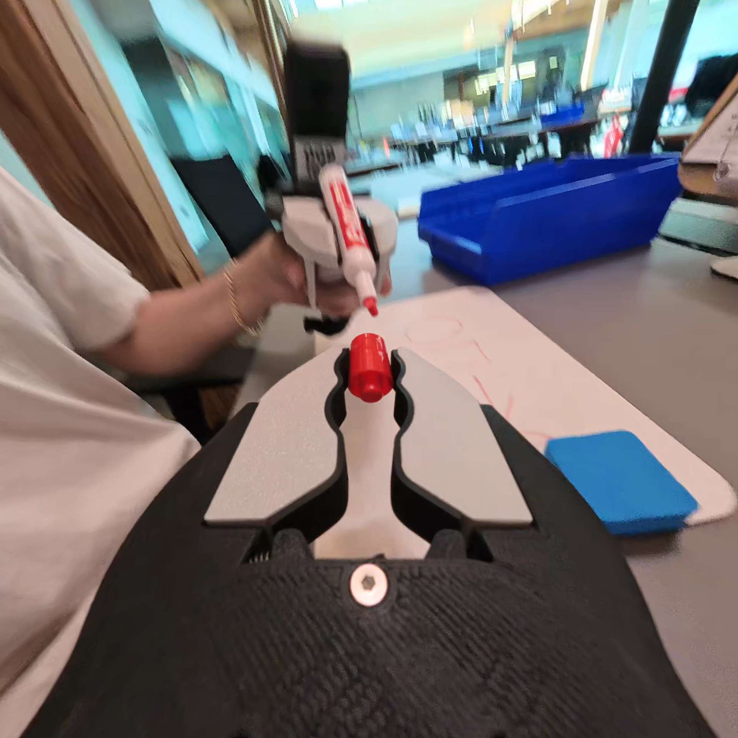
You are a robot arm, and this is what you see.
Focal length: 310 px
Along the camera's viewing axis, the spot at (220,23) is 189.2 inches out.
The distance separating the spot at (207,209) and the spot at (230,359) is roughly 40.2 inches.
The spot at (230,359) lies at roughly 18.5 inches from the camera.
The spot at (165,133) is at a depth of 176.6 inches.
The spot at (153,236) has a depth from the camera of 29.4 inches.
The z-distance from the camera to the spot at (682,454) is 7.4 inches.
